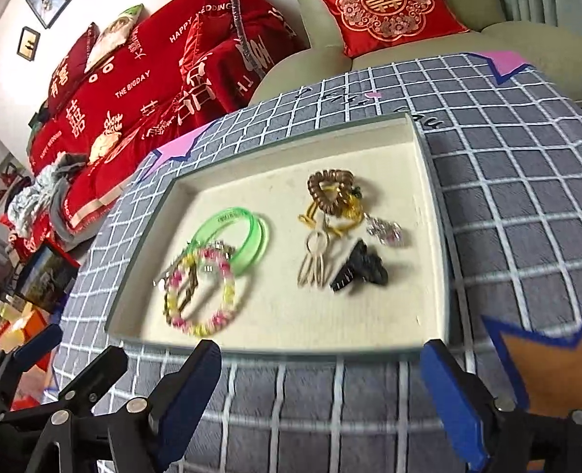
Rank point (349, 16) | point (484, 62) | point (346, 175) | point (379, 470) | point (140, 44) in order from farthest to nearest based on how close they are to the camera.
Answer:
point (140, 44) → point (349, 16) → point (484, 62) → point (346, 175) → point (379, 470)

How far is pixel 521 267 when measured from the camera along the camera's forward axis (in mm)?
150

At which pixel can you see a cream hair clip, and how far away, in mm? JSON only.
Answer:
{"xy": [316, 265], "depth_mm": 215}

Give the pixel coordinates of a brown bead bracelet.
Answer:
(330, 192)

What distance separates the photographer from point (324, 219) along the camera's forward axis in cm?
23.8

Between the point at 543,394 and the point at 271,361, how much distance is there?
17.3 centimetres

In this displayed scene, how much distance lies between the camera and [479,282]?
0.159 metres

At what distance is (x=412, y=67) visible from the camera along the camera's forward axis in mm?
376

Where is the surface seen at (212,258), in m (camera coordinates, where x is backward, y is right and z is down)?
(-0.239, -0.065, 0.017)

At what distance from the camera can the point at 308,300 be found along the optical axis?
204 mm

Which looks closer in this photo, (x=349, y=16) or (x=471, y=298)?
(x=471, y=298)

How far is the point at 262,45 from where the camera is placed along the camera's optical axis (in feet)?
3.428

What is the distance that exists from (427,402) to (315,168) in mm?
234

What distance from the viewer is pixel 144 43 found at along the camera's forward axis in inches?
49.83

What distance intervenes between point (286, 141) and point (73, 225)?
1745mm

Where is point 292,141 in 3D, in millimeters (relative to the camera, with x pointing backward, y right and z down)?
(-294, 0, -97)

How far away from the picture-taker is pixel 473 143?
0.233 m

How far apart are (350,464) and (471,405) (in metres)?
0.104

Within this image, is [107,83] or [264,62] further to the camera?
[107,83]
